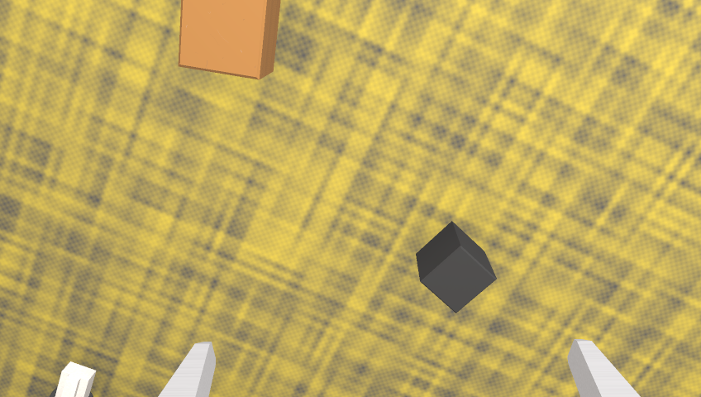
### Which way, and how far, should the hand shift sideways to be centered on the cube at pixel (229, 36)? A rough figure will do.
left 5 cm

### Follow the gripper's pointing line: does it get within 1.6 cm of the block at pixel (454, 267)? True or false?
false

### What is the projected distance from the fingertips to point (80, 87) along the approach direction? A rough figure will do.
roughly 10 cm

### Could you estimate how far point (408, 249) is from the fingertips of the gripper? A rough figure will do.
roughly 8 cm

### Sideways adjustment for point (501, 321)? A rough figure will do.
right 5 cm

### Camera-to-cube at pixel (229, 36) range? A rough figure will do.
roughly 16 cm

### Going 7 cm along the direction the fingers point: short of the block at pixel (454, 267) still? True or false?
false

